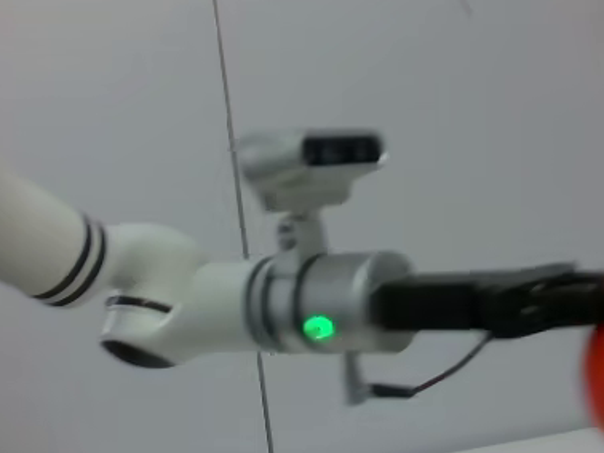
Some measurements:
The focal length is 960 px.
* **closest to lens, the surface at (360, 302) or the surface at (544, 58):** the surface at (360, 302)
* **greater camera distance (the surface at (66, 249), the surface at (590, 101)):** the surface at (590, 101)
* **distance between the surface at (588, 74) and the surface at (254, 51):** 328 millimetres
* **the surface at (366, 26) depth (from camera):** 885 millimetres
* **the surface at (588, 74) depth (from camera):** 938 millimetres
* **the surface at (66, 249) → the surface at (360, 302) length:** 167 millimetres
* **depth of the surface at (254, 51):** 863 millimetres
